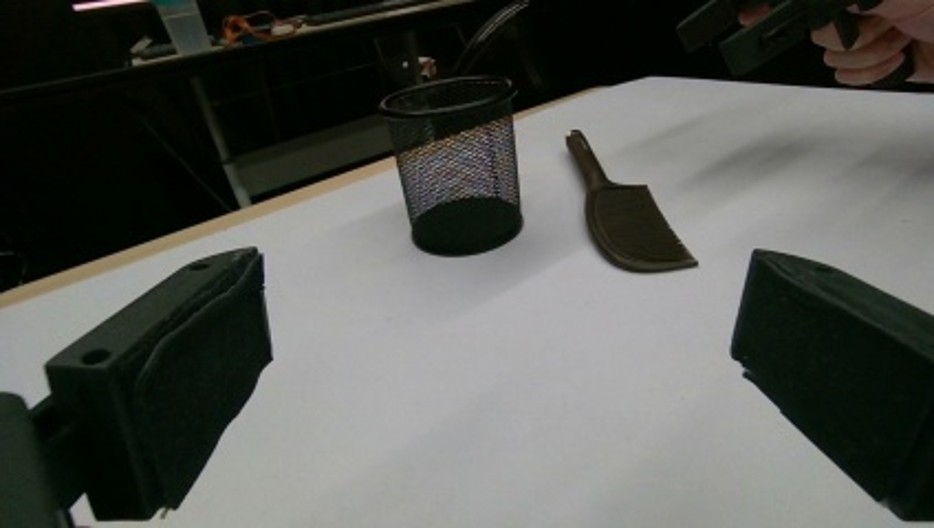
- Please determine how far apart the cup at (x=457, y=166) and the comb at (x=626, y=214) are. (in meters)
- I'd say 0.124 meters.
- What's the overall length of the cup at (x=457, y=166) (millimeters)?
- It comes to about 123 millimeters.
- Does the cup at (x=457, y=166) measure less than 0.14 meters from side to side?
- Yes
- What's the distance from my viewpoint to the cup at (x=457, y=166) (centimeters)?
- The depth is 29.8 centimeters.
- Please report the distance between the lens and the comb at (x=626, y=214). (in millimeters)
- Depth: 330 millimeters.
